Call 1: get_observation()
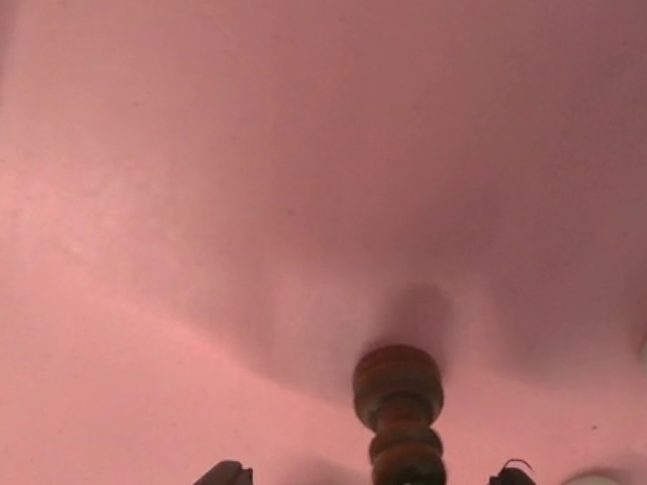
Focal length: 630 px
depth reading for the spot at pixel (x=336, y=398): 11.3 cm
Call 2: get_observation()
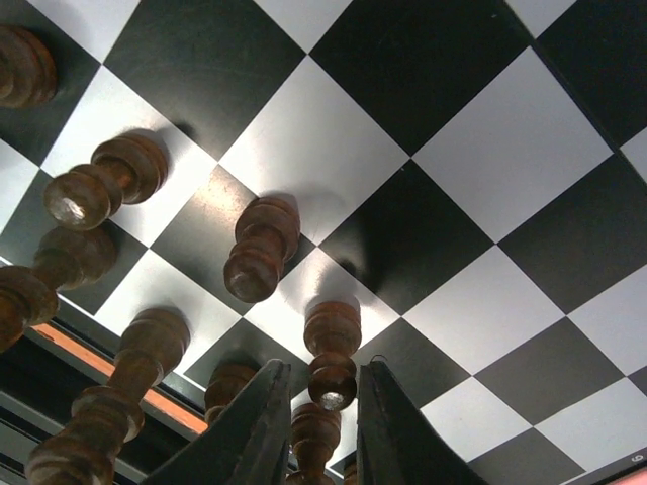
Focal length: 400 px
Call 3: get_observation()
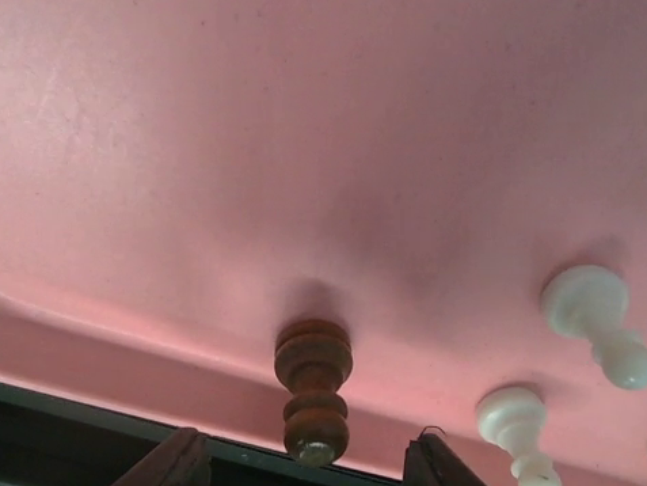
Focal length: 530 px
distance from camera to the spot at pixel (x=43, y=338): 10.5 cm
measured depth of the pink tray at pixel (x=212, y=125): 8.7 cm
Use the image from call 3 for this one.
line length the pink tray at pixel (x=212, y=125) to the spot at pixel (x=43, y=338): 5.7 cm
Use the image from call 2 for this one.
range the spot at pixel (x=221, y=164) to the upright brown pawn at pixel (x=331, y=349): 5.2 cm
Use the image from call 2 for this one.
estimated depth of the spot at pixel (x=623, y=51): 7.8 cm
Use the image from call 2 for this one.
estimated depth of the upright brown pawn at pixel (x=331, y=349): 9.8 cm
